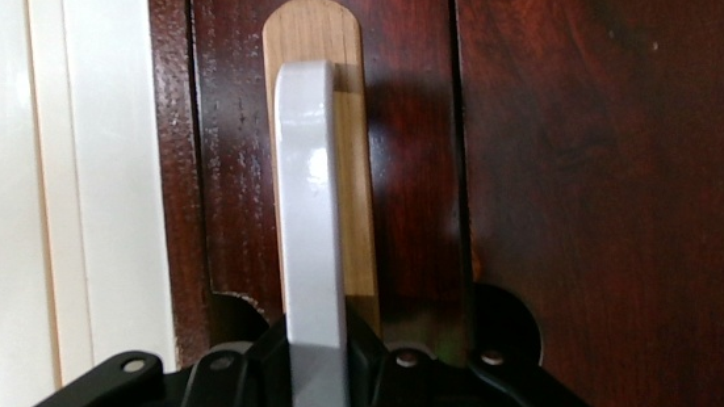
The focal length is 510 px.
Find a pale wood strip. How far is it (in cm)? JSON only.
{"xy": [356, 229], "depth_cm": 14.6}
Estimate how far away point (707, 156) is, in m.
0.149
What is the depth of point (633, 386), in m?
0.154
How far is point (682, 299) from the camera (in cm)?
15.2
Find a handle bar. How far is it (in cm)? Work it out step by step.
Pixel: (308, 242)
Opposite edges: (282, 251), (341, 248)
Apparent span = sqrt((341 - 282)^2 + (251 - 248)^2) = 59 px
Actual span ≈ 1.4 cm
Depth = focal length * actual span / apparent span = 510 * 1.4 / 59 = 12.1 cm
